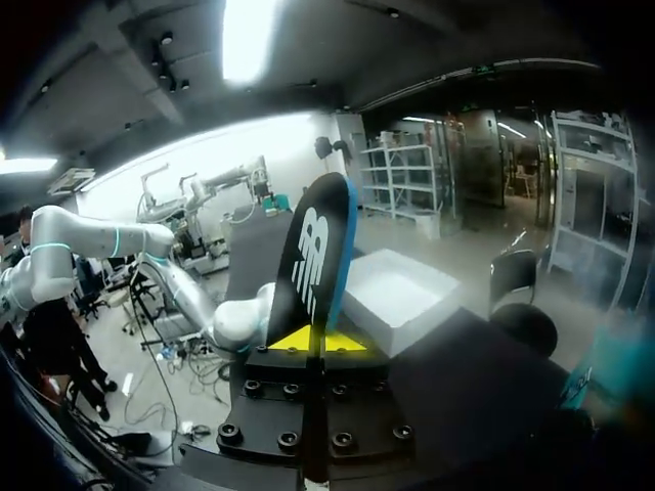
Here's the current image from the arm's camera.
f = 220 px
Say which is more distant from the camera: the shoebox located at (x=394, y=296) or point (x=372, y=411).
That's the shoebox located at (x=394, y=296).

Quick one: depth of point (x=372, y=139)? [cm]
Roughly 476.7 centimeters from the viewpoint.

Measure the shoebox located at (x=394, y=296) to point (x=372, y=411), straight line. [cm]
Roughly 67.1 centimeters.

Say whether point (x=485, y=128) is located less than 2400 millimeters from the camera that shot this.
no

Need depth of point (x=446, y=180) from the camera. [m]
About 2.871 meters.

